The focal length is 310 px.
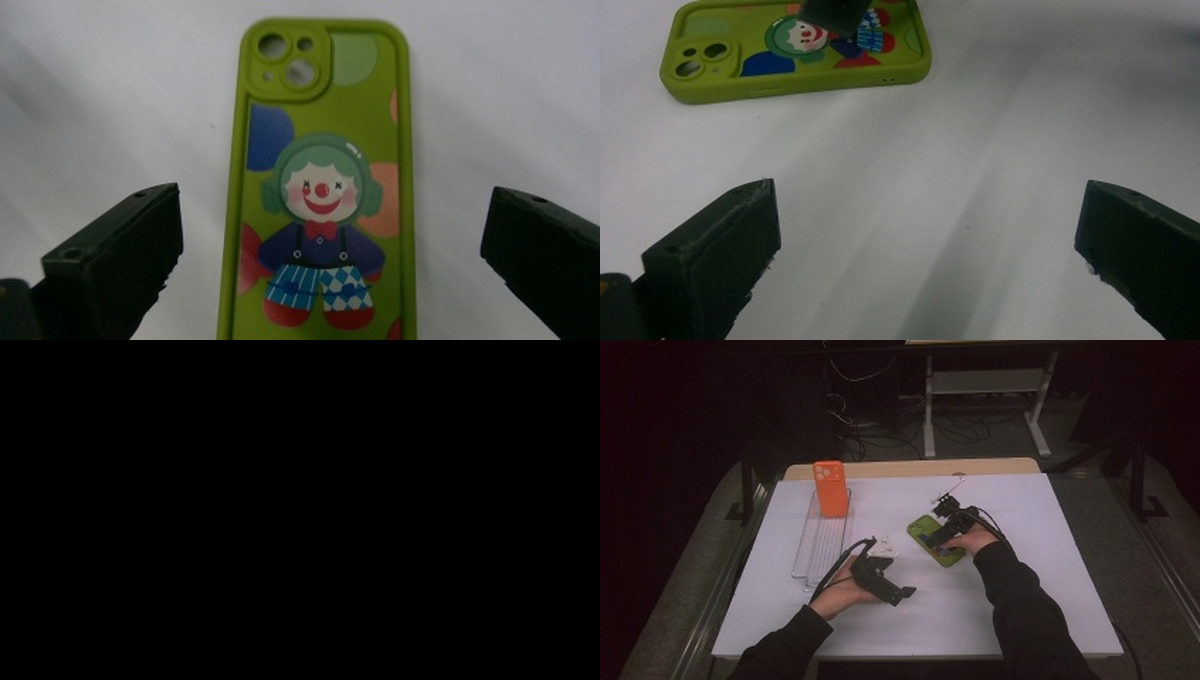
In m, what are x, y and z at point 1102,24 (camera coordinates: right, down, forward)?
(0.150, -0.107, 0.224)

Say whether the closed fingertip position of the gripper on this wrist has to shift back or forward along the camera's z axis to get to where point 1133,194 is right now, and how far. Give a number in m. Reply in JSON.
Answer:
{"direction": "back", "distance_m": 0.038}

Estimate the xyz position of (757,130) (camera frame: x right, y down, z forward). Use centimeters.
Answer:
(-7.6, -2.1, 16.4)

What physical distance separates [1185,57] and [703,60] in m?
0.31

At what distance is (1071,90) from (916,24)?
0.11 meters

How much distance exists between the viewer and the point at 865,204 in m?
0.15

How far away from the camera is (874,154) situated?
162 mm

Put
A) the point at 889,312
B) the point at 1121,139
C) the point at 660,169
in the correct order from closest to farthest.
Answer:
the point at 889,312, the point at 660,169, the point at 1121,139

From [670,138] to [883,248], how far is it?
0.413 feet

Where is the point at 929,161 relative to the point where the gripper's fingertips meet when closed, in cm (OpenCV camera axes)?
(0.6, -1.2, 4.8)

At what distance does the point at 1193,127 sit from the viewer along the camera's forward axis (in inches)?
7.27

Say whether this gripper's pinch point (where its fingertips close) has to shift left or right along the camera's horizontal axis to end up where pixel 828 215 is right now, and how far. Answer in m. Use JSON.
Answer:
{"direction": "left", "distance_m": 0.043}

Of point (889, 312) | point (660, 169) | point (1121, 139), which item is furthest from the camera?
point (1121, 139)

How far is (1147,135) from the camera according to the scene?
180 millimetres

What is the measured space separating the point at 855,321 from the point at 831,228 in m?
0.04

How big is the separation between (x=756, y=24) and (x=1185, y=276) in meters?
0.22

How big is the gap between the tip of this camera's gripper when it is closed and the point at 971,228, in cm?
4.6

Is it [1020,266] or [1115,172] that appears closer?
[1020,266]

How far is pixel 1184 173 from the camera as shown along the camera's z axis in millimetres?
169

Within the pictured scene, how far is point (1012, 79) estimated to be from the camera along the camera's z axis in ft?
0.63

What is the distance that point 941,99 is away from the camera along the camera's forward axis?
18.2 cm

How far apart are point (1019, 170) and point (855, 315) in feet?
0.35

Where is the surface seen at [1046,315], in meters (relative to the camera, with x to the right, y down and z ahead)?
(0.063, 0.062, 0.131)

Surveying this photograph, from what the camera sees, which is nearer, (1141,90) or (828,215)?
(828,215)

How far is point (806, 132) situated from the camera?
166 millimetres

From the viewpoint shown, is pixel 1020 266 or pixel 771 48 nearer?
pixel 1020 266

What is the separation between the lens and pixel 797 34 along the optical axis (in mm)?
185
